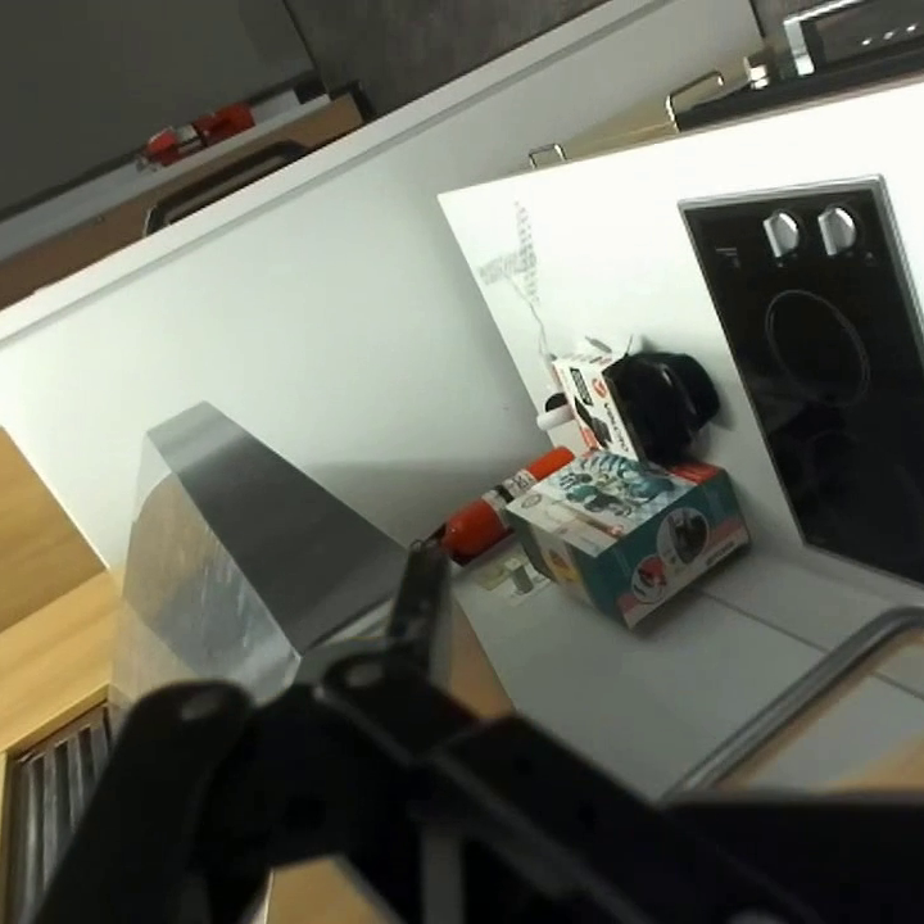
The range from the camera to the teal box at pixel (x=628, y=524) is 1.3 m.
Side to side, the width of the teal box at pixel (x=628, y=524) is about 0.3 m.
